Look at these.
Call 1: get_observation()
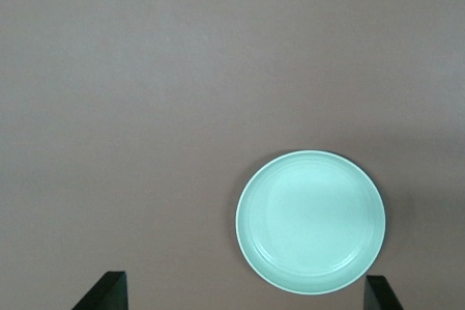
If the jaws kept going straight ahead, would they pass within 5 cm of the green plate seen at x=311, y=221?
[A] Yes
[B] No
B

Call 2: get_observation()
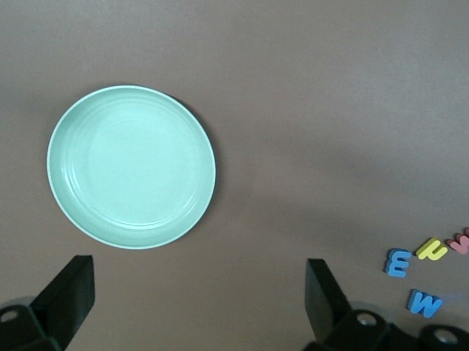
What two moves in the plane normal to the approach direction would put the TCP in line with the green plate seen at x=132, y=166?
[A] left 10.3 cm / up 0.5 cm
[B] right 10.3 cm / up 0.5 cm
A

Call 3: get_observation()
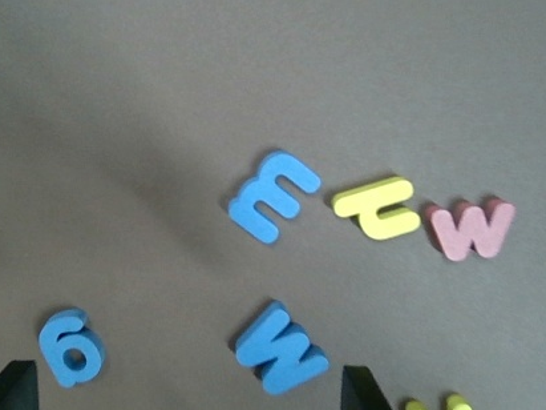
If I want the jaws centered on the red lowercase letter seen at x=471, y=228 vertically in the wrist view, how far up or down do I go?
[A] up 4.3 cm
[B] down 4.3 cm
A

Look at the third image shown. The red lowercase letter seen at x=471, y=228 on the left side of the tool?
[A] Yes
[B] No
B

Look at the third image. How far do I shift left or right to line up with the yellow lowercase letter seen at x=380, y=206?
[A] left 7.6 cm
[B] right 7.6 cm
B

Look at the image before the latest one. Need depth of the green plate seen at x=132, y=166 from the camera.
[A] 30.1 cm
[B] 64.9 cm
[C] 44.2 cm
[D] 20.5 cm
C

